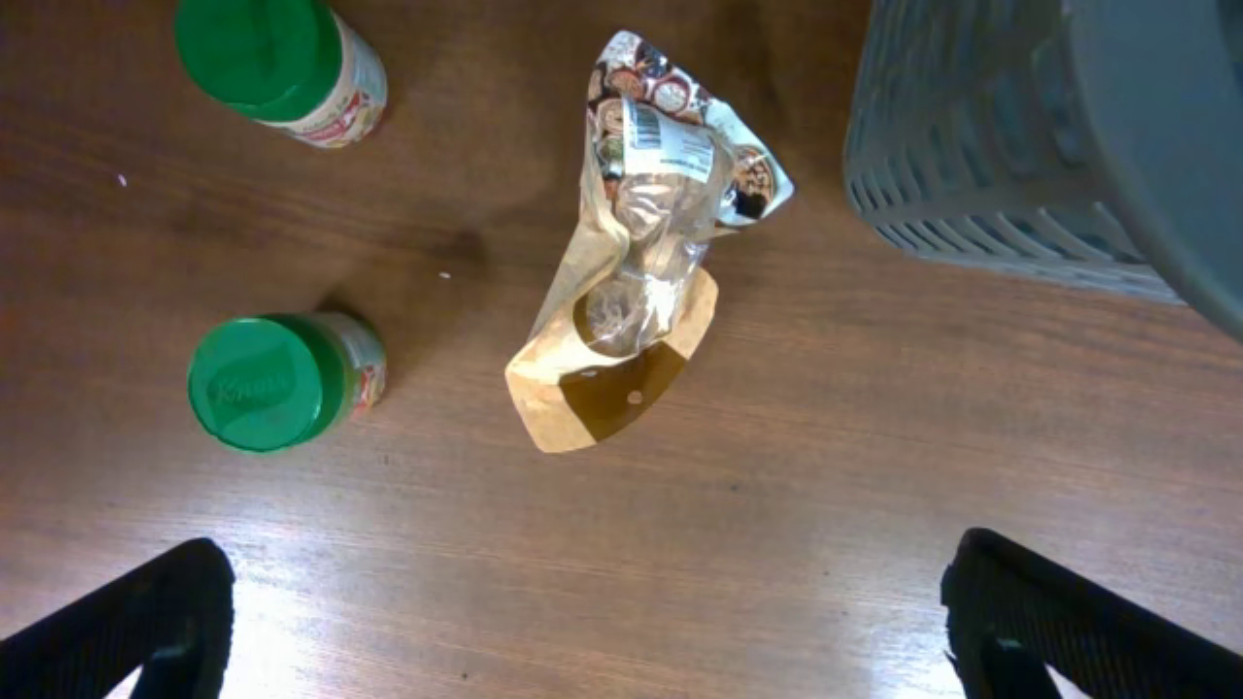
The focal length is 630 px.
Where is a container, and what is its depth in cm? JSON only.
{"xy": [278, 59], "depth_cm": 27.7}
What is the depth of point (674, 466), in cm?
37.7
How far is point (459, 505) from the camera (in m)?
0.382
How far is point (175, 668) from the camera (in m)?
0.082
